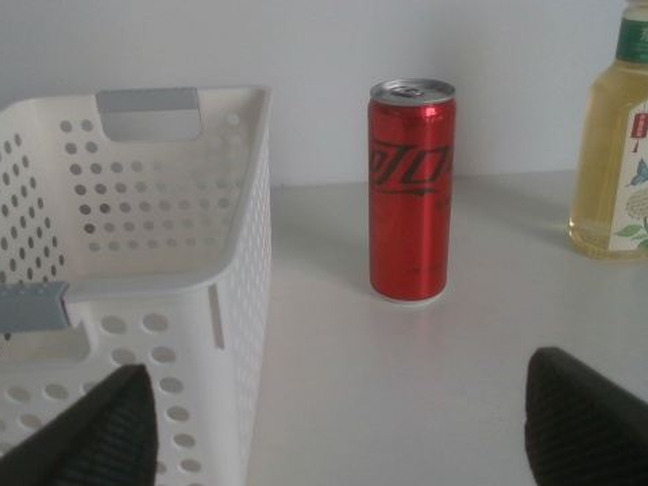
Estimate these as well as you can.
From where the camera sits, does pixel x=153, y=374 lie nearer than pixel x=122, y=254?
Yes
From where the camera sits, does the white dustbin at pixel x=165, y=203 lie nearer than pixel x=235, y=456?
No
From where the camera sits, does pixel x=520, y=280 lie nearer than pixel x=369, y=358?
No
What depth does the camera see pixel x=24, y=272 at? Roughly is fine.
~0.42 metres
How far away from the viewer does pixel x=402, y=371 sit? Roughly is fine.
~0.38 metres
